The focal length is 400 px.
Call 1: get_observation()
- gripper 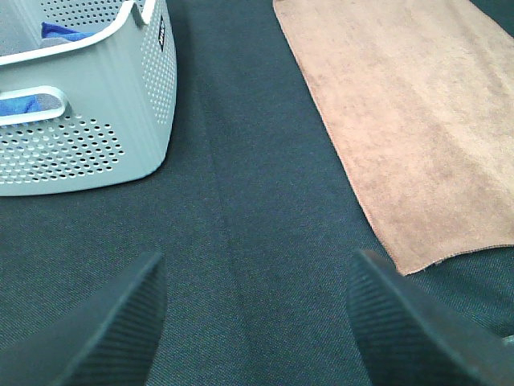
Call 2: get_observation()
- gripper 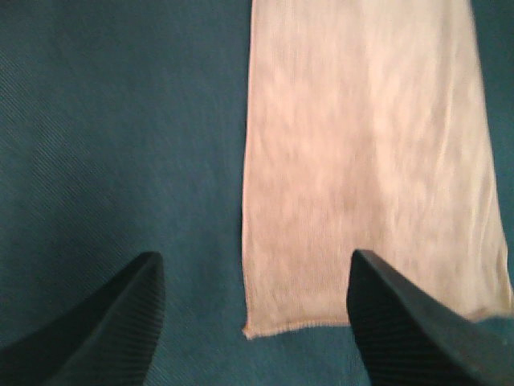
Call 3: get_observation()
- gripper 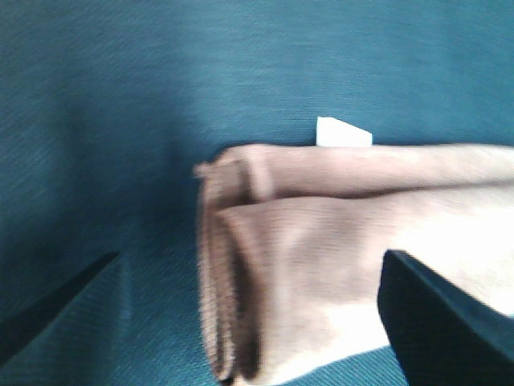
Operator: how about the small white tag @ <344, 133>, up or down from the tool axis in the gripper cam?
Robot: up
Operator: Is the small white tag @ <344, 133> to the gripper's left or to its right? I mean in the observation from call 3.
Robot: right
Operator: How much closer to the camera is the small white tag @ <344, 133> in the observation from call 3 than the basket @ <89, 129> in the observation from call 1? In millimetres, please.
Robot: 208
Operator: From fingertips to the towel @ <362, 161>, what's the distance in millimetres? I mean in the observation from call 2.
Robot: 290
